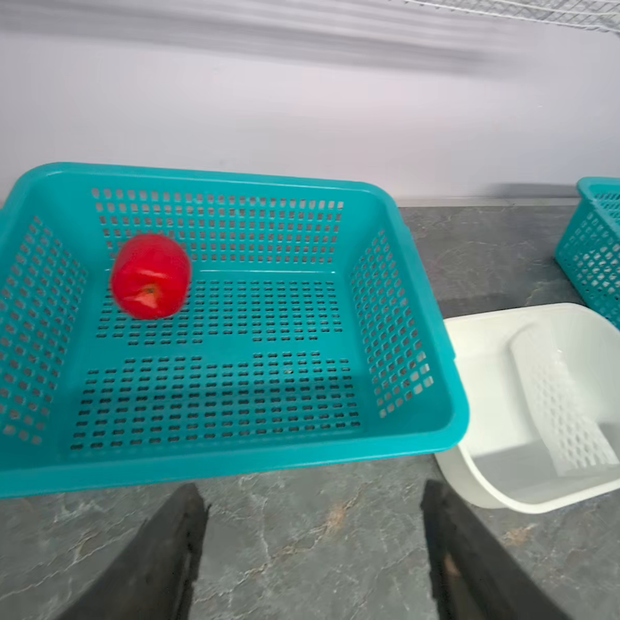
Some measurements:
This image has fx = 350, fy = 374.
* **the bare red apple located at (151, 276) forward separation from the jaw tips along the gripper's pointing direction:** 230mm
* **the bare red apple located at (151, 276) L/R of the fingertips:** Left
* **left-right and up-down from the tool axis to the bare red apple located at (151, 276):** 139mm to the left; 32mm down
